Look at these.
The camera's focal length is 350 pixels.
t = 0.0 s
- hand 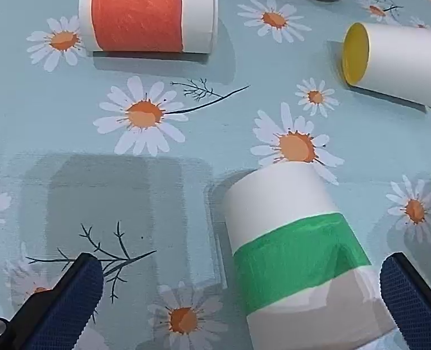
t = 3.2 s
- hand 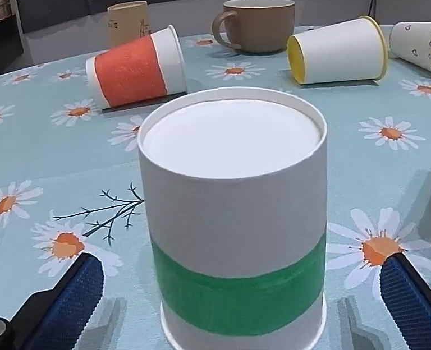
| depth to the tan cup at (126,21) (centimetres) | 37.7 |
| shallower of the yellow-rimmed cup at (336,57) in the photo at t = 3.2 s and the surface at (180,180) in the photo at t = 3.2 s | surface at (180,180) in the photo at t = 3.2 s |
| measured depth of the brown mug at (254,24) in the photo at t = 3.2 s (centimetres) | 40.8 |
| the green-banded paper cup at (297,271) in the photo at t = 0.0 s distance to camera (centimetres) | 13.1 |
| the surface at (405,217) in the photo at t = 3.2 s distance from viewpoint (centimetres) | 18.0 |
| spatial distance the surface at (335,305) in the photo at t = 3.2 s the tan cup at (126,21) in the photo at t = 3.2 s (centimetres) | 37.4 |
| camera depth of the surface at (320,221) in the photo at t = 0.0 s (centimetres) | 14.1 |
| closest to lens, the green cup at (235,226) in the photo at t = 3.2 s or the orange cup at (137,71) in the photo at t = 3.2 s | green cup |
